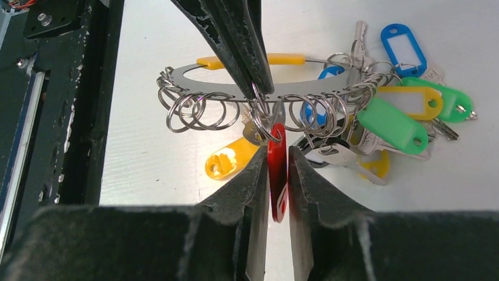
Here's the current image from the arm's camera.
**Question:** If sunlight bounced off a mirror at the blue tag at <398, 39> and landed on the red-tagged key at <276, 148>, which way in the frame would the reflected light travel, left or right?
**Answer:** Left.

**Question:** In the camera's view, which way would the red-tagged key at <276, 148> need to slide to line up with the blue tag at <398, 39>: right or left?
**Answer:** Right.

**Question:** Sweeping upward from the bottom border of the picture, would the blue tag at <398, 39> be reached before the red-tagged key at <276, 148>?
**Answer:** No.

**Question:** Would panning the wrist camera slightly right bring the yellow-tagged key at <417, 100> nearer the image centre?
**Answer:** Yes.

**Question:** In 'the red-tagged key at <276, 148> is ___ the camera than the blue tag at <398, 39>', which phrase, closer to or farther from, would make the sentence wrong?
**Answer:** Farther from.

